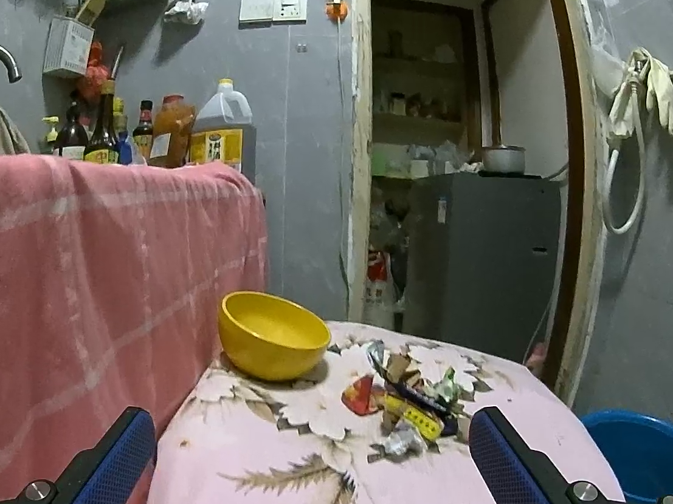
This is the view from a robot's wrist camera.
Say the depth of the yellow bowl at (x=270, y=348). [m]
Estimated at 0.387 m.
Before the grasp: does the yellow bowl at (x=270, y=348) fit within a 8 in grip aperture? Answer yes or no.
yes
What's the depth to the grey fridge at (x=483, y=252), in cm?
The depth is 121.3 cm.
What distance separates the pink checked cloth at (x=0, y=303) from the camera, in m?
I'd say 0.128 m.
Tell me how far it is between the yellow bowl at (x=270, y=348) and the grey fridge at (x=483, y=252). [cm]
Approximately 108.1 cm.
